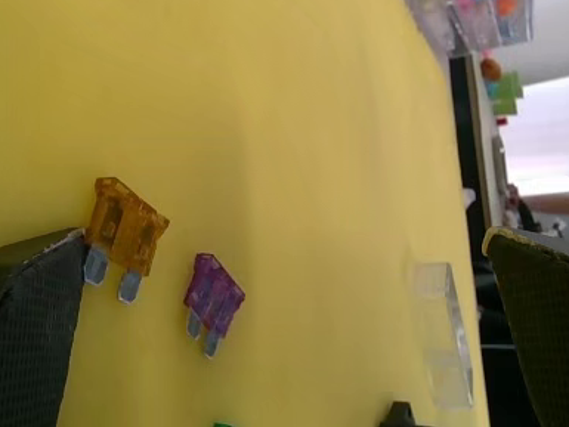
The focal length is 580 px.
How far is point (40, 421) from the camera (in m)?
0.07
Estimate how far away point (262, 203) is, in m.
0.17
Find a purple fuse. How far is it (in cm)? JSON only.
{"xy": [212, 294], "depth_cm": 13.3}
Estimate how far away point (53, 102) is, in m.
0.10
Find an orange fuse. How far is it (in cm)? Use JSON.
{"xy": [124, 231], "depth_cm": 10.9}
